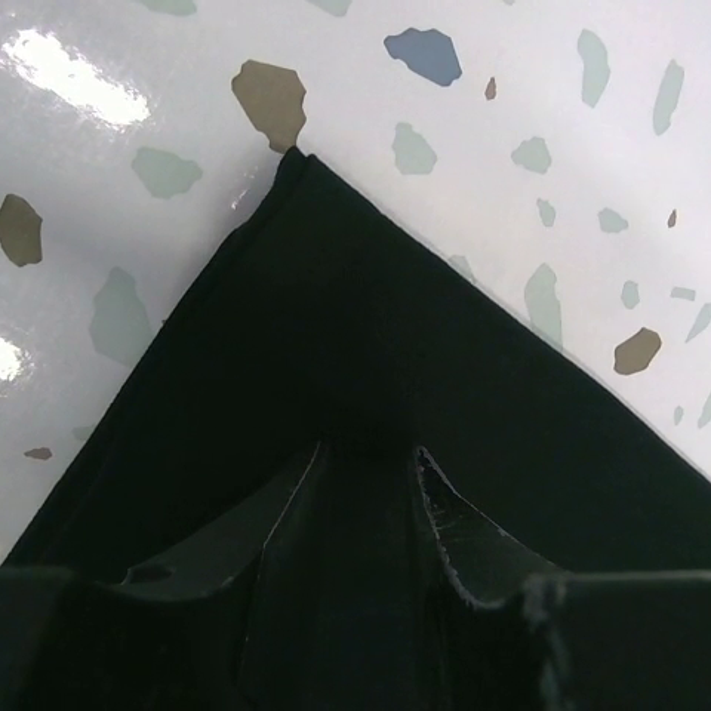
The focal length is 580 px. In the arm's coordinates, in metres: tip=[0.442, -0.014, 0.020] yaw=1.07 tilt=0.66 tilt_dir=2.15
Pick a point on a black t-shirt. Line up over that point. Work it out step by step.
Black t-shirt: pixel (359, 282)
Going straight down, the gripper lands at: (354, 440)
Gap right in the image ≈ 0.000 m
Gap up in the image ≈ 0.043 m
Image right, in the arm's axes = (cos(yaw), sin(yaw)) = (cos(1.07), sin(1.07)) = (0.480, 0.877)
Image up, in the arm's axes = (-sin(yaw), cos(yaw)) = (-0.877, 0.480)
Move = gap right × image right + gap up × image up = 0.000 × (0.480, 0.877) + 0.043 × (-0.877, 0.480) = (-0.038, 0.021) m
New position = tip + move = (0.442, -0.014) + (-0.038, 0.021) = (0.404, 0.007) m
Length of the move = √((-0.038)² + 0.021²) = 0.043 m
Lined up already (within 0.02 m)? 0.043 ≥ 0.02, so no
